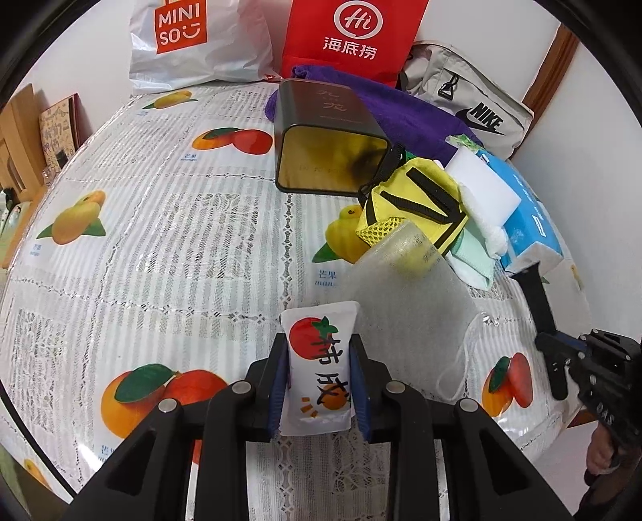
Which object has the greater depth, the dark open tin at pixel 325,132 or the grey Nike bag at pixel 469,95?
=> the grey Nike bag
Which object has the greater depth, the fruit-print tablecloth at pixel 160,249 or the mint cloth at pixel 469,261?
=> the mint cloth
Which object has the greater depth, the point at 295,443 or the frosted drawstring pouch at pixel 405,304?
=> the frosted drawstring pouch at pixel 405,304
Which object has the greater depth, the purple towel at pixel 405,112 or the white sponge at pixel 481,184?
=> the purple towel
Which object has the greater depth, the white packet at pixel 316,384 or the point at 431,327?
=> the point at 431,327
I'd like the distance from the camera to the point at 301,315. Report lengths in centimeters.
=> 12.3cm
